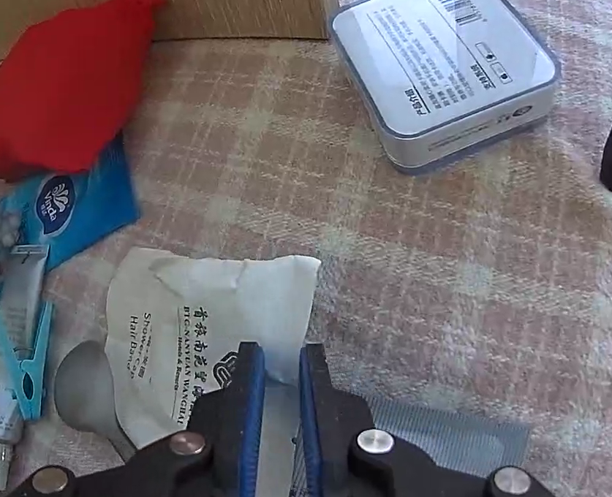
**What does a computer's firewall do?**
Filters network traffic to block unwanted connections

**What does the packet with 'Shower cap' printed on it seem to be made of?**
Paper

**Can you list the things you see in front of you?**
Red cloth, Vinda tissue packet, tube, peg, spoon, paper packet, printed box, ridged translucent item, checked cloth

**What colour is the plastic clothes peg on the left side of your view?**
The clothes peg is light blue.

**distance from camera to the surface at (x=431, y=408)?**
Roughly 12.9 cm.

